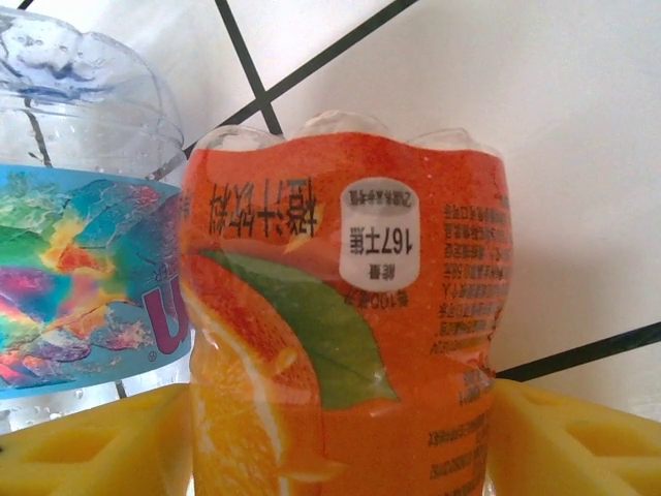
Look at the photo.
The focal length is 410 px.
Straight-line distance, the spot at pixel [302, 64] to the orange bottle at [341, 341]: 3.7in.
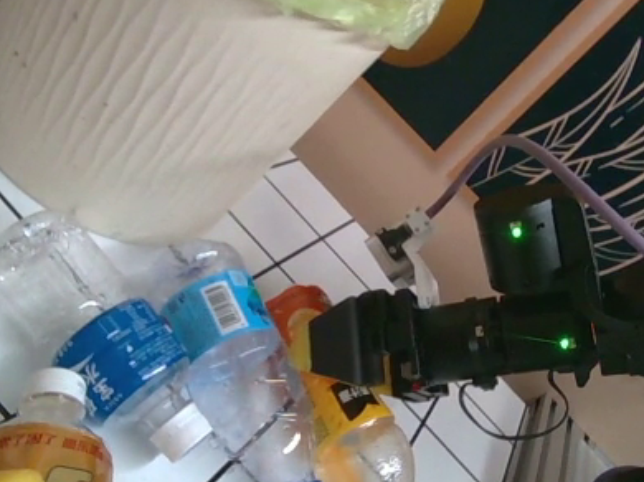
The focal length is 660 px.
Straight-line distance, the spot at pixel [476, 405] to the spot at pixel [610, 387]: 8.5in.
